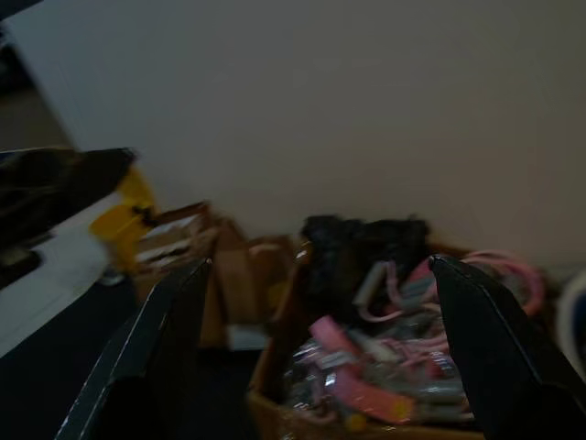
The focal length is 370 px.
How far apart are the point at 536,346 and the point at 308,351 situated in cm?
58.8

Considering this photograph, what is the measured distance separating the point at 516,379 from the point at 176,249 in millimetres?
997

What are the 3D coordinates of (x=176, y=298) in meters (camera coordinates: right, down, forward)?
(-0.025, 0.018, 0.080)

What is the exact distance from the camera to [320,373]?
22.67 inches

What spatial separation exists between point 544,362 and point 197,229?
40.06 inches

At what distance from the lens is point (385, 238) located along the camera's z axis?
0.775 m

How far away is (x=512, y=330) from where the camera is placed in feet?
0.241

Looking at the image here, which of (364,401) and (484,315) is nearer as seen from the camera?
(484,315)

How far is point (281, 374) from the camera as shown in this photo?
2.160 ft

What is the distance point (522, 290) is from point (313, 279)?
0.376 m

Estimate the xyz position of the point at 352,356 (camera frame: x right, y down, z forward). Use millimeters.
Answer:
(96, 228, 599)

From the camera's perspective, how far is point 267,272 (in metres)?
0.947

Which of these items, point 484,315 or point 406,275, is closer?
point 484,315

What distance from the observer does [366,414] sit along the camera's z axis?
52.2cm

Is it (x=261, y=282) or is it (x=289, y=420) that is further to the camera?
(x=261, y=282)

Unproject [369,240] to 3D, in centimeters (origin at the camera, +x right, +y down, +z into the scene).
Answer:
(15.6, 5.3, 76.5)

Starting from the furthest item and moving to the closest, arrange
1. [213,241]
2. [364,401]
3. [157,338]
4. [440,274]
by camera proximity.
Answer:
[213,241]
[364,401]
[440,274]
[157,338]

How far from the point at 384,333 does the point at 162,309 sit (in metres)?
0.641

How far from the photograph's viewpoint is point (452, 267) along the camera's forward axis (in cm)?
10.0

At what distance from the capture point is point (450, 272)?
3.94 inches

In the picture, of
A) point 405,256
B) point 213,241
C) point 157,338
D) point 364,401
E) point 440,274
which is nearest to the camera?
point 157,338

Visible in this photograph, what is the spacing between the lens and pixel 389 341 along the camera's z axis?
638 millimetres

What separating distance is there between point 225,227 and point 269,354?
0.509 m
